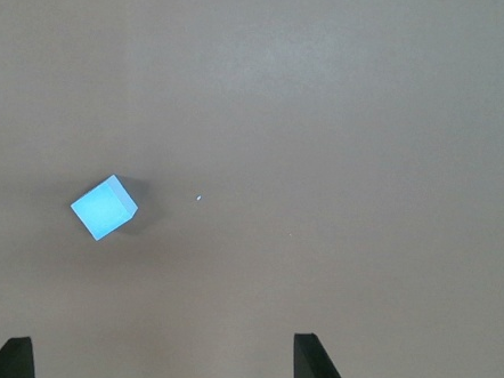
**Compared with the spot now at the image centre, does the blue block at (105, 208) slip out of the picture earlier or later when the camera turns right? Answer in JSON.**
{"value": "earlier"}

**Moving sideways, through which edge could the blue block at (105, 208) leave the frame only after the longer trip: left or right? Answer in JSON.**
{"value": "right"}

